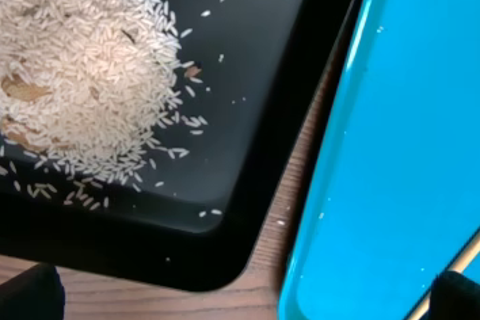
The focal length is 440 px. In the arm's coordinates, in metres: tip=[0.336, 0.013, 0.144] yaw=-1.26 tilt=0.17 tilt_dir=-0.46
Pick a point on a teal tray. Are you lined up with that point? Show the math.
Teal tray: at (464, 49)
Going straight down, the gripper lands at: (213, 104)
Gap right in the image ≈ 0.136 m
Gap up in the image ≈ 0.029 m
Image right, in the arm's axes = (cos(yaw), sin(yaw)) = (cos(-1.26), sin(-1.26)) = (0.306, -0.952)
Image up, in the arm's axes = (-sin(yaw), cos(yaw)) = (0.952, 0.306)
Move = gap right × image right + gap up × image up = 0.136 × (0.306, -0.952) + 0.029 × (0.952, 0.306) = (0.069, -0.121) m
New position = tip + move = (0.336, 0.013) + (0.069, -0.121) = (0.405, -0.108) m
Distance to move = √(0.069² + (-0.121)²) = 0.139 m
Lined up (within 0.02 m)? 0.139 ≥ 0.02, so no
